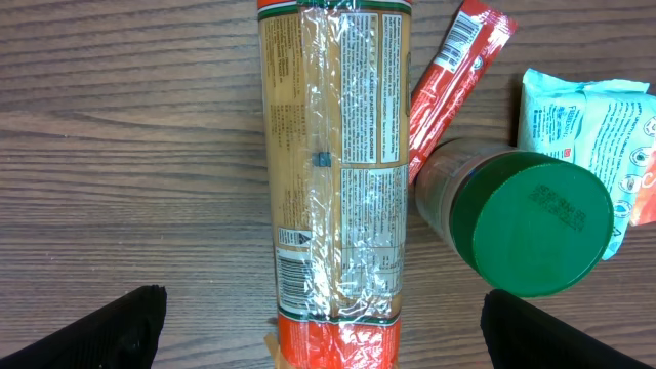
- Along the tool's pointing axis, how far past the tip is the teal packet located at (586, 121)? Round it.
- about 12 centimeters
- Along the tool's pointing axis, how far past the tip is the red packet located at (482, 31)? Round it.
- about 14 centimeters
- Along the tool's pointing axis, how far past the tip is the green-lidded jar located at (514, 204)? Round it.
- about 6 centimeters
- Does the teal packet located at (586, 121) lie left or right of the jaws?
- right
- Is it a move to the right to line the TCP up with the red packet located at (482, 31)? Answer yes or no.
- yes
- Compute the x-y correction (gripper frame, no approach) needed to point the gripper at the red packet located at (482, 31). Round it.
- 9 centimeters right, 7 centimeters up
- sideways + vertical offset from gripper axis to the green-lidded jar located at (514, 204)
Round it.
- 8 centimeters right, 0 centimeters up
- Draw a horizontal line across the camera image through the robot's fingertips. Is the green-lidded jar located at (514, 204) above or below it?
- above
